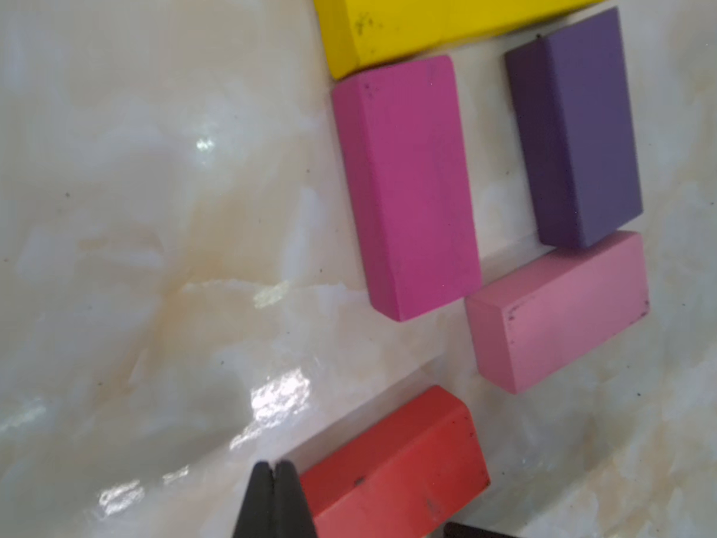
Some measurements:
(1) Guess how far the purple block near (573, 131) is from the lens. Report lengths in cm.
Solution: 12.9
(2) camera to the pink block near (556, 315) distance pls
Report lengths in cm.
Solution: 13.7
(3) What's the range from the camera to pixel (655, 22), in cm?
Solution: 16.1
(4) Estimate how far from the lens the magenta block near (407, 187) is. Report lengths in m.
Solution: 0.103
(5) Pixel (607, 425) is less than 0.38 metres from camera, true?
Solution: yes
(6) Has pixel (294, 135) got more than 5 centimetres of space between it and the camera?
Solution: yes
